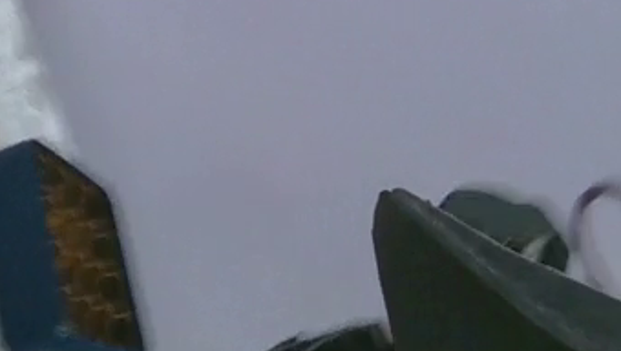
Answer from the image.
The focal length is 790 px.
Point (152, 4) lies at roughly 955 mm from the camera.
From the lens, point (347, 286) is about 970 mm away.
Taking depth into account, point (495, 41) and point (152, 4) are 410 mm apart.
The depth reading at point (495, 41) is 933 mm.
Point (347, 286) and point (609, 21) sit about 417 mm from each other.
